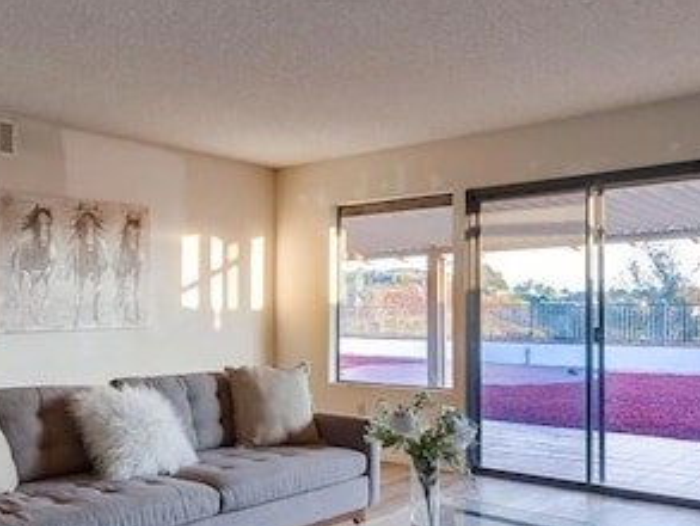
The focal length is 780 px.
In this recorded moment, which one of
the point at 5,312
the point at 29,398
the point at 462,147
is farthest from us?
the point at 462,147

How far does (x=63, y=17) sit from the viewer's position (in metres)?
3.38

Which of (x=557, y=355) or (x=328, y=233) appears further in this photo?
(x=328, y=233)

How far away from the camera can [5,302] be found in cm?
485

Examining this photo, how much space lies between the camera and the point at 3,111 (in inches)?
193

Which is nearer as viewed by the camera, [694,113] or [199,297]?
[694,113]

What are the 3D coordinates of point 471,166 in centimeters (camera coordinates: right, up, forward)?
(87, 70, 580)

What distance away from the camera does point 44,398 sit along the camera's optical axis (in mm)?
3414

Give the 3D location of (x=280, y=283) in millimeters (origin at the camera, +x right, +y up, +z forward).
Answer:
(-630, -184, 6911)

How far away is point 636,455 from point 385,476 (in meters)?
1.67

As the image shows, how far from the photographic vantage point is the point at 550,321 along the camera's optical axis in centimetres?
548

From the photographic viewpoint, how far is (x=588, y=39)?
381 centimetres

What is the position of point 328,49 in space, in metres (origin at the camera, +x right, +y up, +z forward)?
(-0.11, 1.05, 3.86)

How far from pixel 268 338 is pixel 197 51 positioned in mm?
3496

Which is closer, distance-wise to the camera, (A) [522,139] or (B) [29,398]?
(B) [29,398]

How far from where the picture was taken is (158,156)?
5.94 metres

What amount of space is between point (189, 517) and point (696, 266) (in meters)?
3.48

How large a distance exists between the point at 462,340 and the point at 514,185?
1.18 m

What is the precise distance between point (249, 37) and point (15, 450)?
2.13 metres

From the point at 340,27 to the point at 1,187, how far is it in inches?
104

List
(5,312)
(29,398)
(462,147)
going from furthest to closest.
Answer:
(462,147) → (5,312) → (29,398)

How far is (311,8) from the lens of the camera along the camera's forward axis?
3354 millimetres

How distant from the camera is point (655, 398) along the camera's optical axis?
5.09 m
